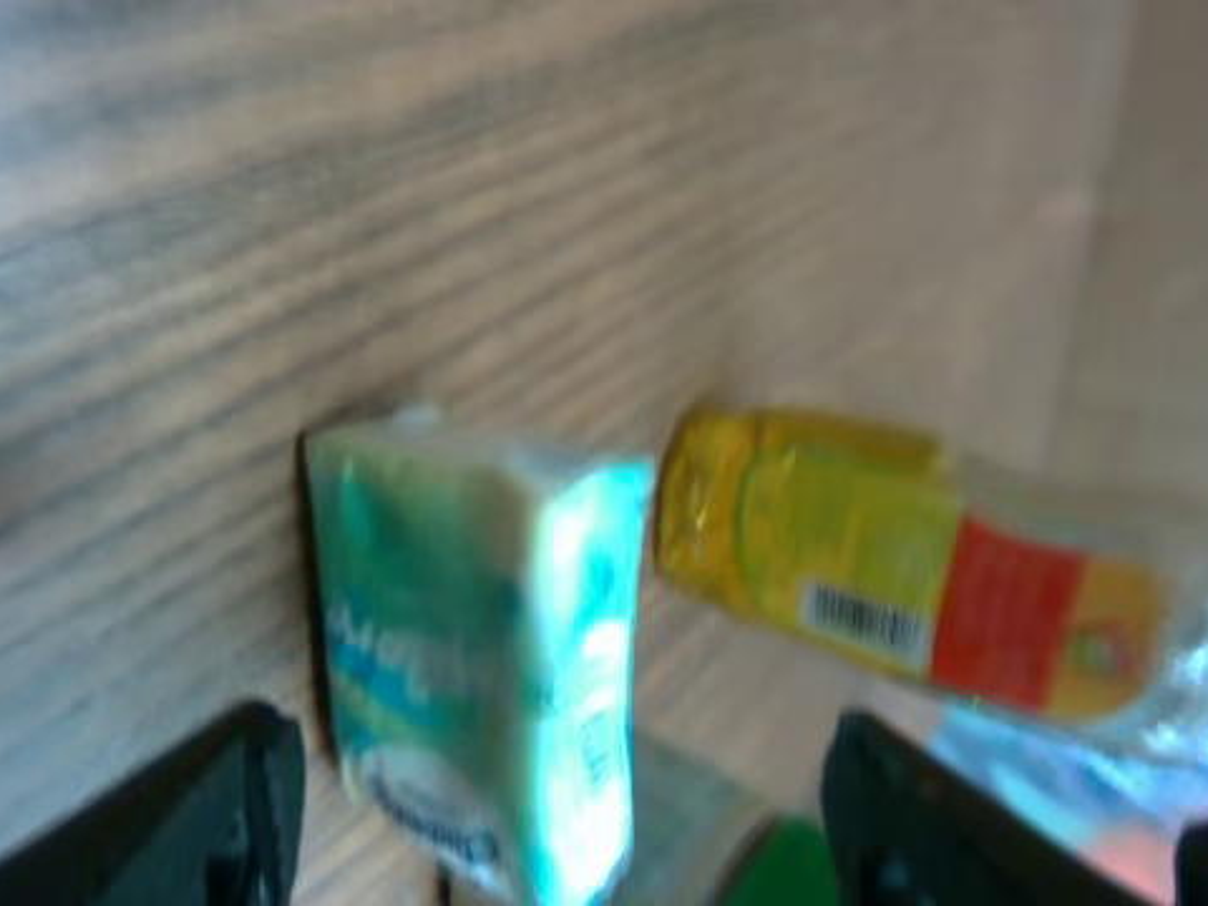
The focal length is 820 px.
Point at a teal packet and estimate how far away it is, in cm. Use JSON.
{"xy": [479, 529], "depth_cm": 11.3}
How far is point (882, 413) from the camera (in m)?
0.358
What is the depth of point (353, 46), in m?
0.124
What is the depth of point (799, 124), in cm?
23.7
